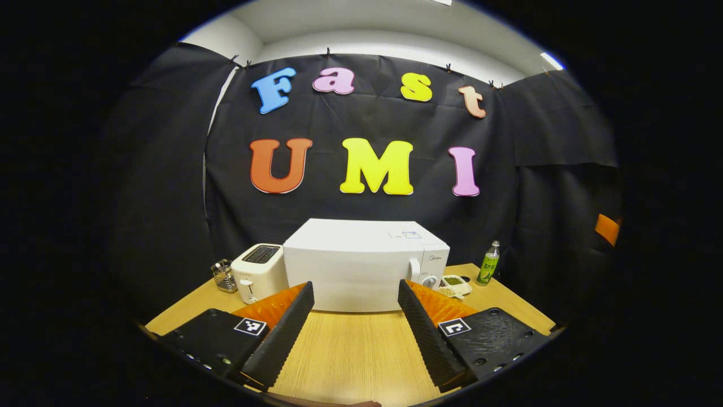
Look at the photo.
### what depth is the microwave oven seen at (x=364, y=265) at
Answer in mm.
I'd say 387 millimetres.

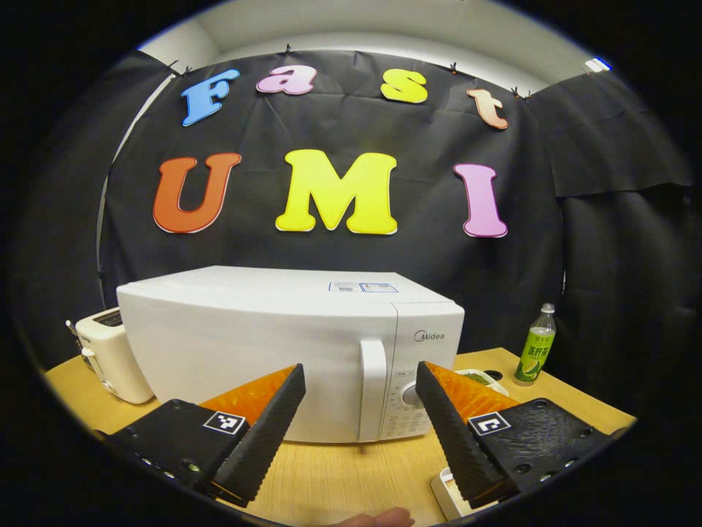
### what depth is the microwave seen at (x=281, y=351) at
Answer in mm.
I'd say 198 millimetres.

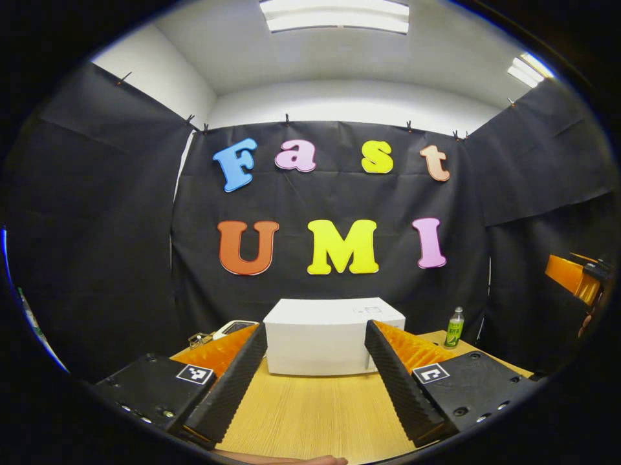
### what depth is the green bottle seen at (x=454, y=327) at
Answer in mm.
I'd say 548 millimetres.

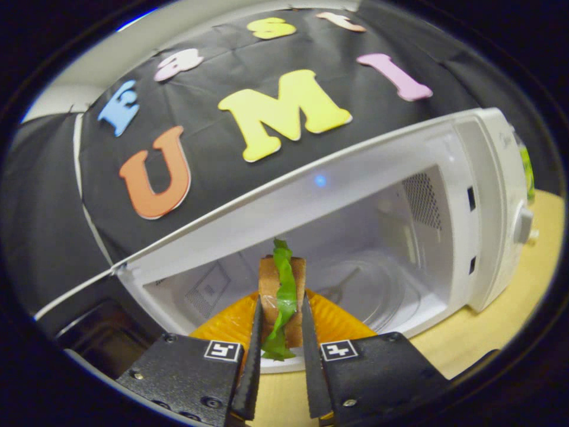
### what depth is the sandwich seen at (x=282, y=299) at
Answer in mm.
I'd say 102 millimetres.

